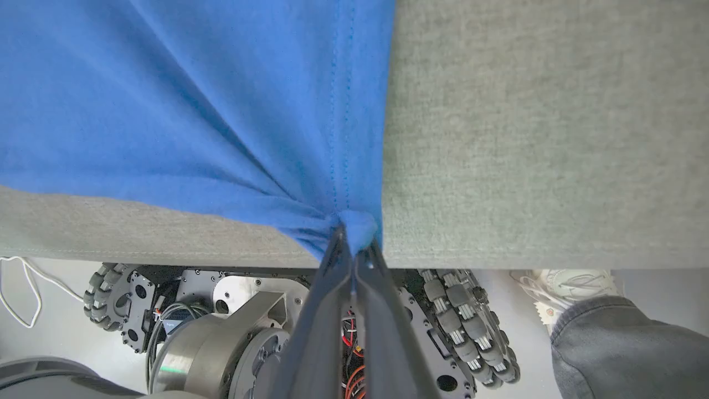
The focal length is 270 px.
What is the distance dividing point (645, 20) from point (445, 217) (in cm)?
8.7

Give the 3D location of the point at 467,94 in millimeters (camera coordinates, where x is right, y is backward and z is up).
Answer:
(39, -93, 43)

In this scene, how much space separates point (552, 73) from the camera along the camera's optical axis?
0.086 m

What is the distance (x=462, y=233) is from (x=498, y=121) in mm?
47

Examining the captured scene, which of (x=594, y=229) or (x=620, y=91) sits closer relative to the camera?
(x=620, y=91)

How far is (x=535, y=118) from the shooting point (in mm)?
93

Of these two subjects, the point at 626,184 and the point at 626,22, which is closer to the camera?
the point at 626,22

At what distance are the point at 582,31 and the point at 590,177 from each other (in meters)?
0.049

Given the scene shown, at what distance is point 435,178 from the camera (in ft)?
0.361

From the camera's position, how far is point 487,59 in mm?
87

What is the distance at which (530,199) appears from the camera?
10.7 centimetres

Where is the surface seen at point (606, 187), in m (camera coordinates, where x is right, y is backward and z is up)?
(0.094, -0.099, 0.012)

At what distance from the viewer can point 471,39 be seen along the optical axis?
86 mm

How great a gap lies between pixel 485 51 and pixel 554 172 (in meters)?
0.051

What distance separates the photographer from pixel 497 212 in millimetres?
112

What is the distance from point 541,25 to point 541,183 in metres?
0.053

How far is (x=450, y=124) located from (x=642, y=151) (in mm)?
67

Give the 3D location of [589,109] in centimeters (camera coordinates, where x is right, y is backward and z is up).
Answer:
(7.9, -8.9, 3.7)

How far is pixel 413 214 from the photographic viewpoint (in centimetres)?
11.9

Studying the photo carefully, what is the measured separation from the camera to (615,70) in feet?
0.267

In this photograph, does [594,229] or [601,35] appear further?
[594,229]
